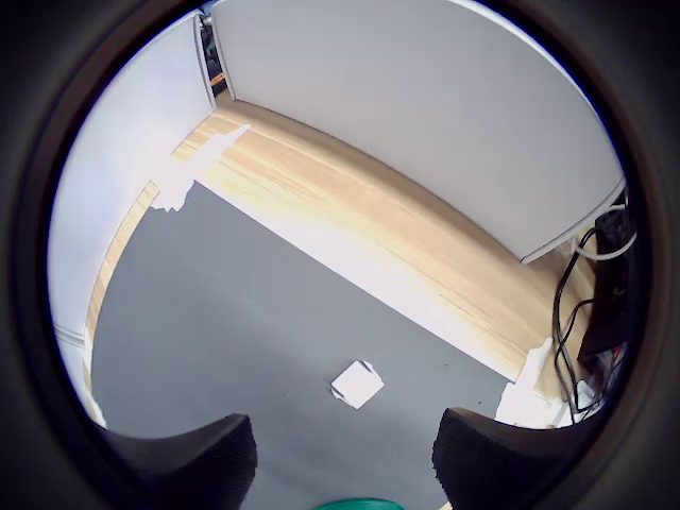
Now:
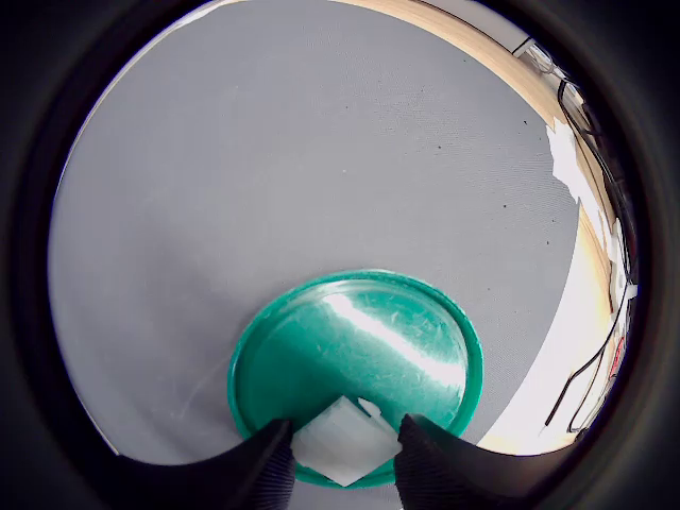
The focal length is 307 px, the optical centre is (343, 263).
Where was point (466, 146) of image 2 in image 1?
[415, 449]
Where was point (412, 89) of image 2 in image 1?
[389, 426]
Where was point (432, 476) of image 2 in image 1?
on the gripper
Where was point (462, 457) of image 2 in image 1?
on the gripper
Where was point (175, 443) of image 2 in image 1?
out of view
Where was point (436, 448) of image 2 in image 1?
on the gripper
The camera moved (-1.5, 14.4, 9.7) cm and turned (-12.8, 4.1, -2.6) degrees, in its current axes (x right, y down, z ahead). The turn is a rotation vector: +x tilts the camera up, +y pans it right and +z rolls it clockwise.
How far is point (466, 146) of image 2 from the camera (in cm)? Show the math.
Same point in image 1: (415, 449)
Lens distortion: too large to triangulate
Depth ≈ 10.0 cm
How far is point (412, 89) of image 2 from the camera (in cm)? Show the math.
Same point in image 1: (389, 426)
Lens distortion: too large to triangulate
Depth ≈ 10.0 cm
